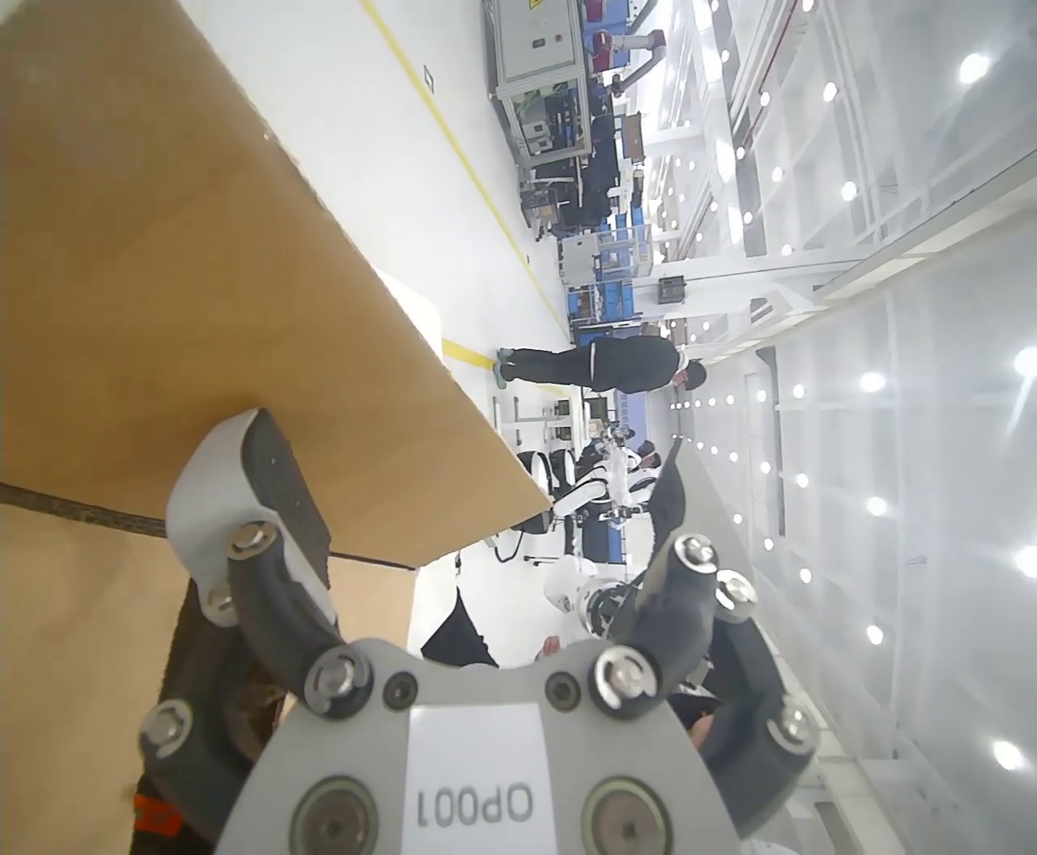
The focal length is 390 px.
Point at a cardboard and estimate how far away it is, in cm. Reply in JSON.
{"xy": [181, 283], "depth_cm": 7.5}
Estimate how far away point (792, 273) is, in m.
5.50
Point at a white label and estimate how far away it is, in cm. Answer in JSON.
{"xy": [476, 791], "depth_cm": 5.2}
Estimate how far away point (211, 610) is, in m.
0.07
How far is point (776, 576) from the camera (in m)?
6.55
